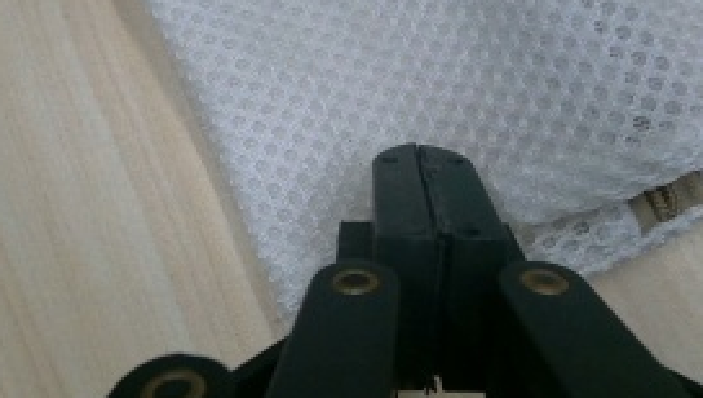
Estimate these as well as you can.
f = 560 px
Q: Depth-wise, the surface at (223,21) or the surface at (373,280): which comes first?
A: surface at (373,280)
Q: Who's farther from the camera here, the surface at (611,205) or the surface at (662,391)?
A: surface at (611,205)
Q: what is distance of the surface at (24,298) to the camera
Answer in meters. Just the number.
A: 0.122
